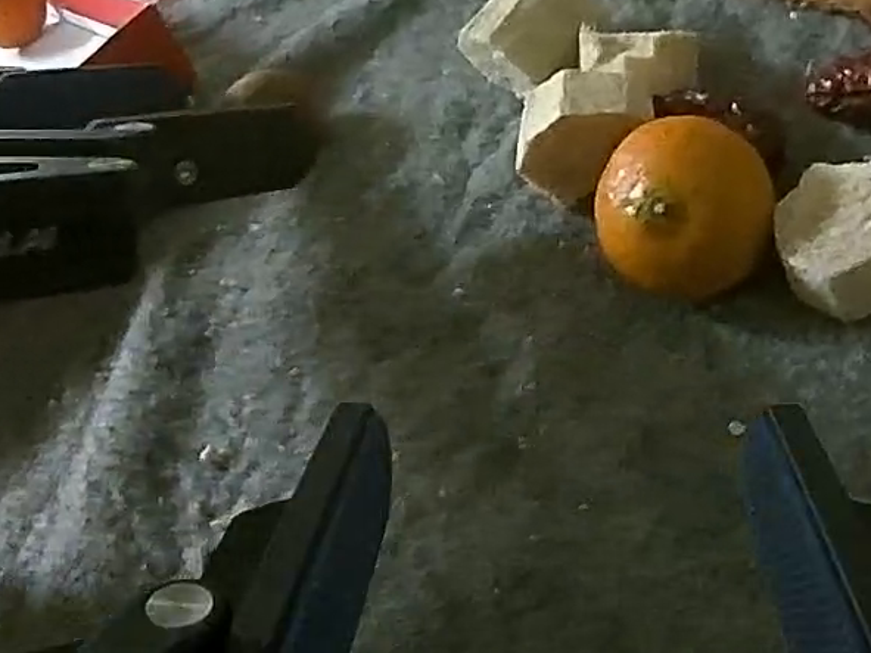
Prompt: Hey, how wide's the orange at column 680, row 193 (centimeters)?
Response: I'd estimate 3.3 cm.

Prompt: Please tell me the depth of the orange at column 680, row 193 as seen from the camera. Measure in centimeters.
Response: Its depth is about 15.9 cm.

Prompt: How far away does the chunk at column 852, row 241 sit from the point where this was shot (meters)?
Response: The chunk at column 852, row 241 sits about 0.152 m away.

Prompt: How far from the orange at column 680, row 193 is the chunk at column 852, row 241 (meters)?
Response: roughly 0.032 m

